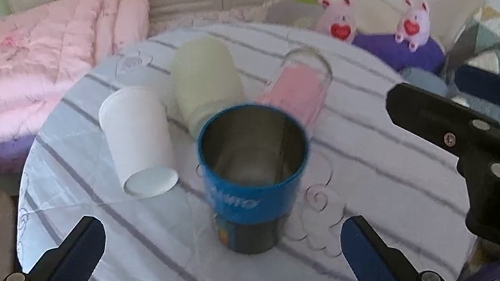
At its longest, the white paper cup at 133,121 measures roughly 10.9 centimeters.
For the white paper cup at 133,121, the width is 5.8 centimeters.
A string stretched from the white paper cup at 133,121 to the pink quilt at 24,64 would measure 81.3 centimeters.
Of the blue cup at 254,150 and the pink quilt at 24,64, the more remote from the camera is the pink quilt.
